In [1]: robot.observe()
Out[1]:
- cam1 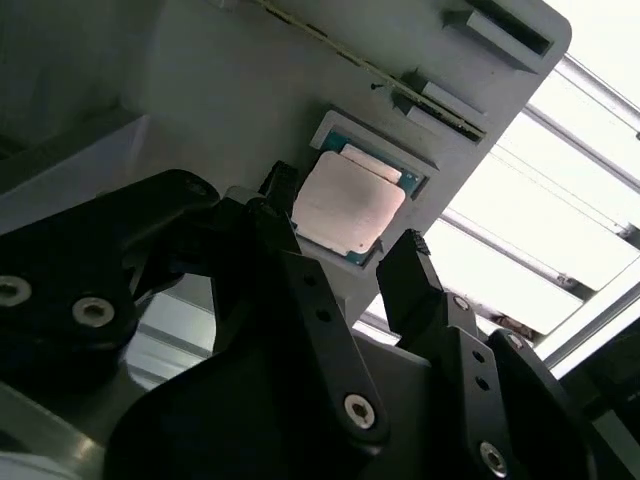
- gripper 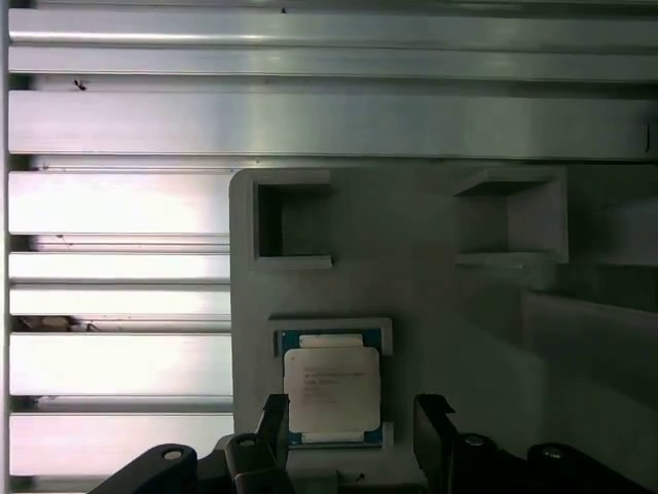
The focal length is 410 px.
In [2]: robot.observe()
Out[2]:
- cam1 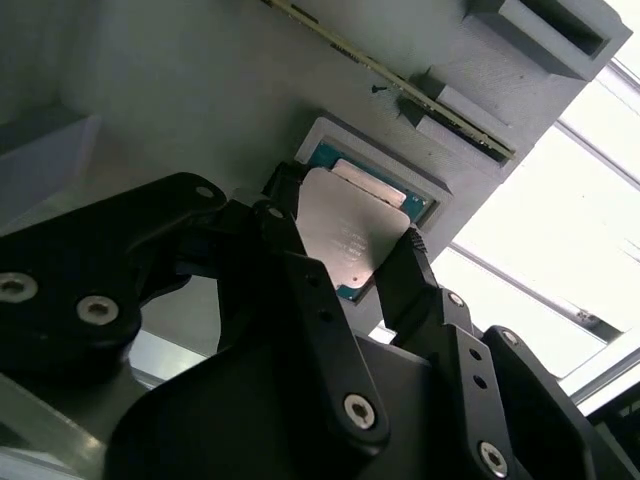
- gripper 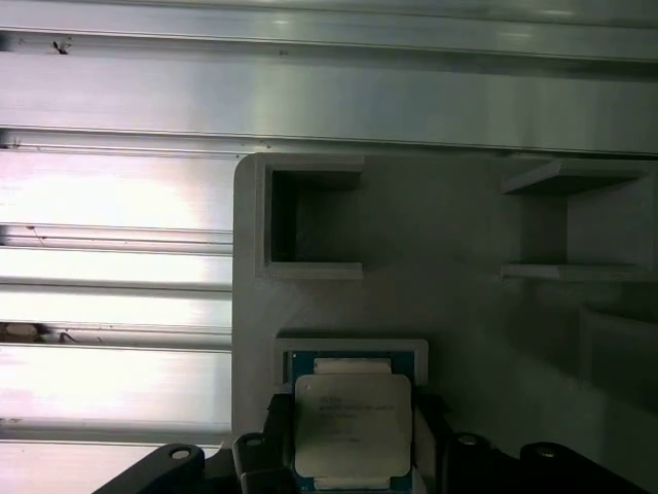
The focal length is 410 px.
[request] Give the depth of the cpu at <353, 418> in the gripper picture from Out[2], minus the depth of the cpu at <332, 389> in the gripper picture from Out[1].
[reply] -3.4 cm.
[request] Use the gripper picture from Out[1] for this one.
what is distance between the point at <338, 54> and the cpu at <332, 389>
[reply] Around 16.2 cm.
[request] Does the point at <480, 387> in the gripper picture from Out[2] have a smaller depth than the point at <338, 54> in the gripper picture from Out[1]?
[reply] Yes.
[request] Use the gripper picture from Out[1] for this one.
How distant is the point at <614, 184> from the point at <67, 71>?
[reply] Around 27.6 cm.
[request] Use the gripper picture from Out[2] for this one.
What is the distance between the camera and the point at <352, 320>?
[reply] Around 16.2 cm.
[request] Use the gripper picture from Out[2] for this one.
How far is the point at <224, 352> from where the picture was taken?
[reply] Around 16.7 cm.
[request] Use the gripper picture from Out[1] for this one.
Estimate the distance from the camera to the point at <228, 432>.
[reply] Around 20.1 cm.
